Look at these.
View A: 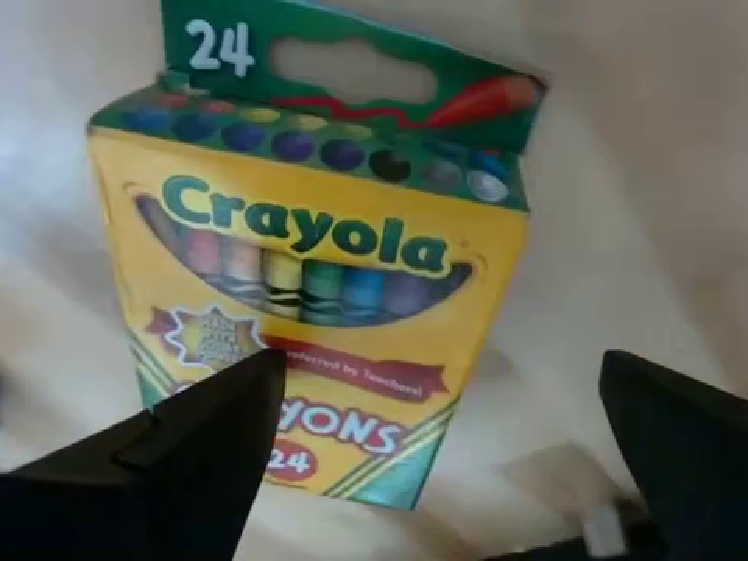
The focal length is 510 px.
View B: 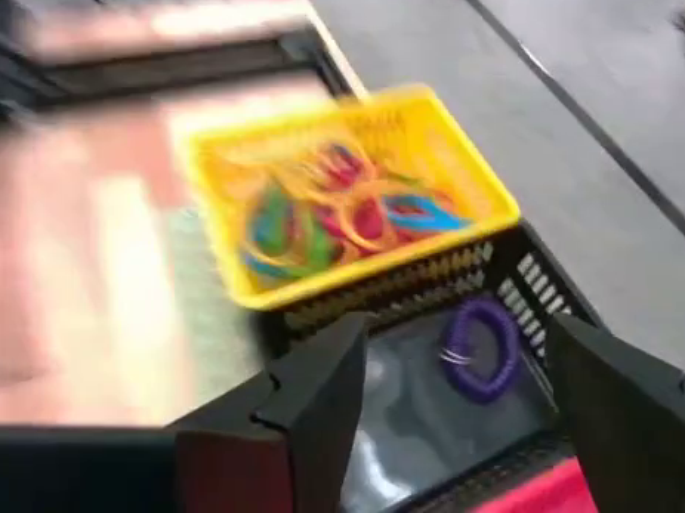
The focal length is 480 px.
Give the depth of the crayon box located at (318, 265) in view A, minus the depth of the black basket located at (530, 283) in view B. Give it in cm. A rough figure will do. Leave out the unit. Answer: -17
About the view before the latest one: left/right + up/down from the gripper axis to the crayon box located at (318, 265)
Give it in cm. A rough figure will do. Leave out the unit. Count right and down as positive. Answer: [-2, -3]
